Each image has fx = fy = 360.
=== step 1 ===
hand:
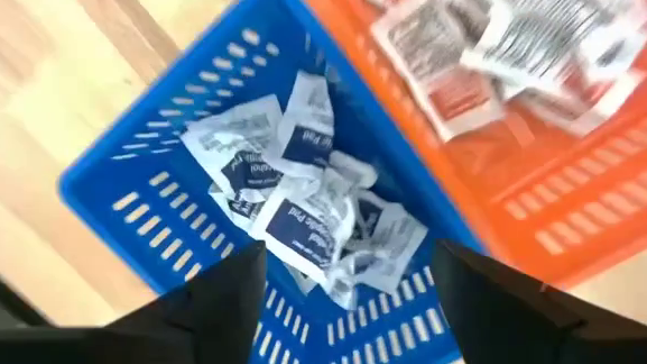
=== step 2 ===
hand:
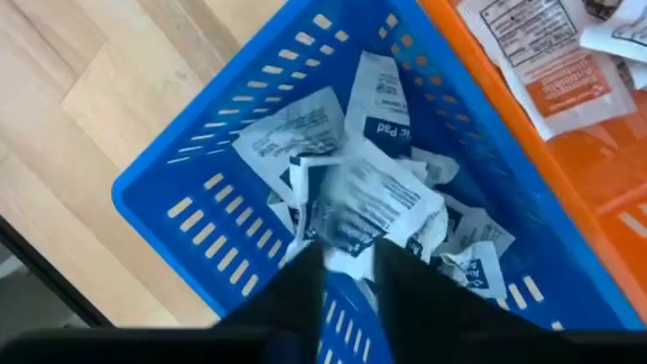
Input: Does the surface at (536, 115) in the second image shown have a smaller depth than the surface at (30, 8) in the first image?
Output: Yep
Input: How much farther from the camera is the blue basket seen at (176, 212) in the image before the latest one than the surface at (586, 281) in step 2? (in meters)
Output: 0.062 m
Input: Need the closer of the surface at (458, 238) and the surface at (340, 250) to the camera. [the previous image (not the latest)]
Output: The surface at (458, 238)
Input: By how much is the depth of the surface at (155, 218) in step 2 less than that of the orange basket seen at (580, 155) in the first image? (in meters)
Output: 0.039 m
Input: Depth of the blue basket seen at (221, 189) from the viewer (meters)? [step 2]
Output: Roughly 0.163 m
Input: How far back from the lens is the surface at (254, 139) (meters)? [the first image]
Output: Roughly 0.163 m
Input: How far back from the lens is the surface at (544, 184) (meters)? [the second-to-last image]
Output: Roughly 0.171 m
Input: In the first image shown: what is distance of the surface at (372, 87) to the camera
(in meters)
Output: Roughly 0.114 m
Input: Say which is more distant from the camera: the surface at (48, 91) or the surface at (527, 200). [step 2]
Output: The surface at (48, 91)
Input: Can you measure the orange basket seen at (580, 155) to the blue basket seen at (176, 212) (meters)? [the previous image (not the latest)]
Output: Roughly 0.188 m
